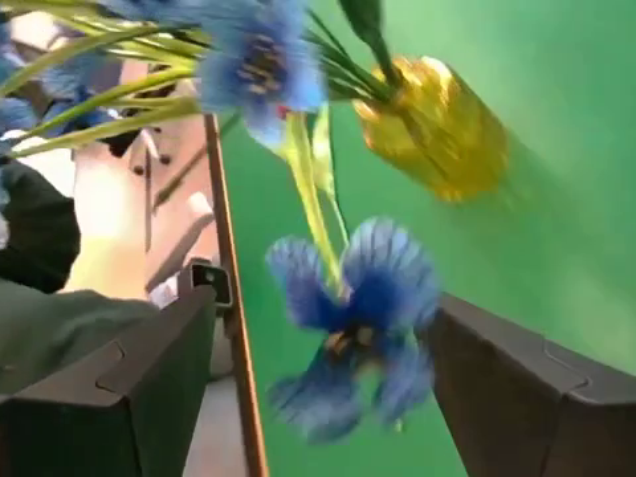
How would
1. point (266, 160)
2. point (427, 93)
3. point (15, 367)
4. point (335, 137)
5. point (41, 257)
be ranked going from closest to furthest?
point (427, 93), point (335, 137), point (266, 160), point (15, 367), point (41, 257)

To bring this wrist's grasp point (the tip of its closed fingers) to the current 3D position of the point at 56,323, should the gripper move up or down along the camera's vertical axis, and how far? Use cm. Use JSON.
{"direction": "down", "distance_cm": 11.0}

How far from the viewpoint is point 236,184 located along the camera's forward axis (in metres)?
0.481

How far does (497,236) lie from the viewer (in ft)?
0.863

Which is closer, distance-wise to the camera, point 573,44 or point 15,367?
point 573,44

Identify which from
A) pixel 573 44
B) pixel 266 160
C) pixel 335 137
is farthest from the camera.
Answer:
pixel 266 160

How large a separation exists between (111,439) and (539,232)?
248 mm

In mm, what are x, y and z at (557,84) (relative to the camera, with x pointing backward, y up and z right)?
(-264, 92, 141)

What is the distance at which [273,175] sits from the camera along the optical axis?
0.437 meters

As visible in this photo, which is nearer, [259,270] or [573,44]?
[573,44]

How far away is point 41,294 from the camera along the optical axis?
63.9cm

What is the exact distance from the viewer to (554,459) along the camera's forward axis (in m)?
0.064

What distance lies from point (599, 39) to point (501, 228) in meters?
0.119

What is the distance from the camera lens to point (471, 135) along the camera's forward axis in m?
0.247

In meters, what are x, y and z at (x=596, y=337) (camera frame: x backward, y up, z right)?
(-0.217, -0.048, 0.134)

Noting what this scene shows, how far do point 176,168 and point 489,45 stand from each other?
2442mm

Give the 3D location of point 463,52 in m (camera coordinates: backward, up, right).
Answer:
(-0.316, 0.134, 0.104)

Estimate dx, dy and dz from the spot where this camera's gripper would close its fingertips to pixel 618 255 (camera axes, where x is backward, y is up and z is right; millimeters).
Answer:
(-110, 9, 144)

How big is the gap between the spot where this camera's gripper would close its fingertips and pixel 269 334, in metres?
0.282

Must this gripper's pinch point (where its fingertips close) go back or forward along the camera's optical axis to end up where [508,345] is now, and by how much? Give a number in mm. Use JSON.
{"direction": "back", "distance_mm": 34}

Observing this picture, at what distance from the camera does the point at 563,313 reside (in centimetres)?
22.9

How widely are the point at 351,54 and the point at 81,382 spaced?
40.0cm

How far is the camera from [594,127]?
24.3 centimetres

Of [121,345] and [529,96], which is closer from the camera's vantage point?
[121,345]

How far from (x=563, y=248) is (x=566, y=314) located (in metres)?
0.035

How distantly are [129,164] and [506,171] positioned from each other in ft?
10.802

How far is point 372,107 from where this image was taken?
23.5 cm
